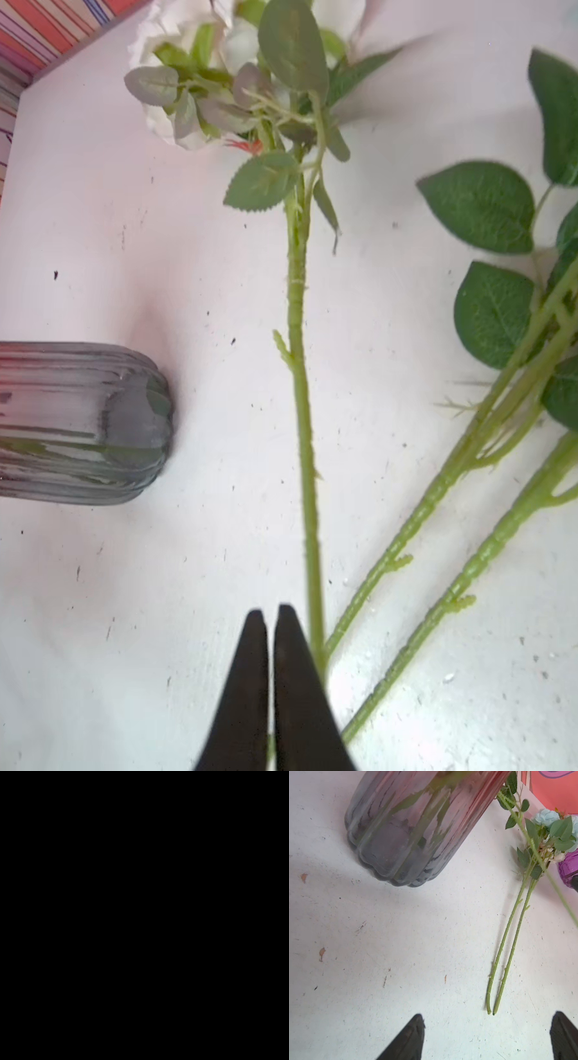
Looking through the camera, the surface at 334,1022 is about 0.19 meters away.
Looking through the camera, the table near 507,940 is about 0.31 meters away.
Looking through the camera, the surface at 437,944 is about 0.25 meters away.
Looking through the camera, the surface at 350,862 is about 0.22 meters away.
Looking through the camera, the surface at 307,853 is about 0.21 meters away.
